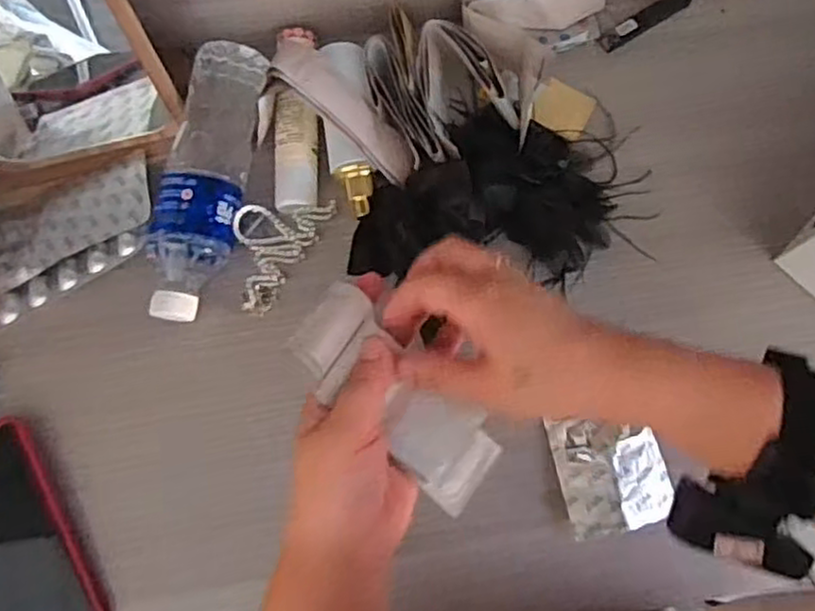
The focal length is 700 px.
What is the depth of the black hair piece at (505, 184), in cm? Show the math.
Opposite edges: (369, 198), (618, 208)
Actual span ≈ 20.3 cm
Apparent span = √((618 − 369)² + (208 − 198)²) = 249 px
Distance = focal length × actual span / apparent span = 700 × 20.3 / 249 = 57.1 cm
